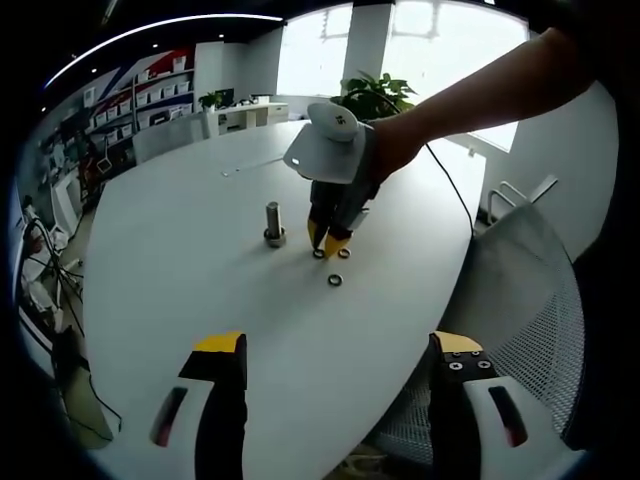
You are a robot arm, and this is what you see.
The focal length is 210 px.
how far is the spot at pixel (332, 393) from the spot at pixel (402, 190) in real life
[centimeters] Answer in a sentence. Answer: The Euclidean distance from the spot at pixel (402, 190) to the spot at pixel (332, 393) measures 48.9cm.
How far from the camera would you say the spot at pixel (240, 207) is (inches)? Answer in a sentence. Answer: The spot at pixel (240, 207) sits 15.2in from the camera.
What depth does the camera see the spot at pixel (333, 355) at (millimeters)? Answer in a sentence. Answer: The estimated depth of the spot at pixel (333, 355) from the camera is 197mm.
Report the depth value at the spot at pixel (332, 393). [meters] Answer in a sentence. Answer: The camera is separated from the spot at pixel (332, 393) by 0.165m.
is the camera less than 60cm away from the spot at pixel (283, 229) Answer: Yes
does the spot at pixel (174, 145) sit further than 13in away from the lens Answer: Yes
